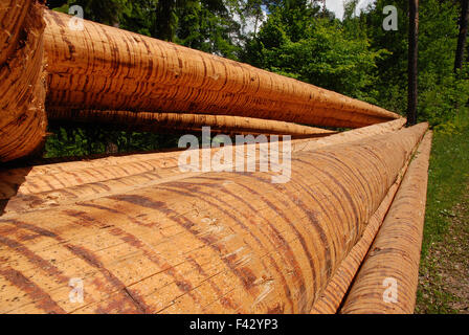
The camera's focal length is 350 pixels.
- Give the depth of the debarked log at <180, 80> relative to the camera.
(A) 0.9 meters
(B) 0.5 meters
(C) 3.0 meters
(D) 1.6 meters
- C
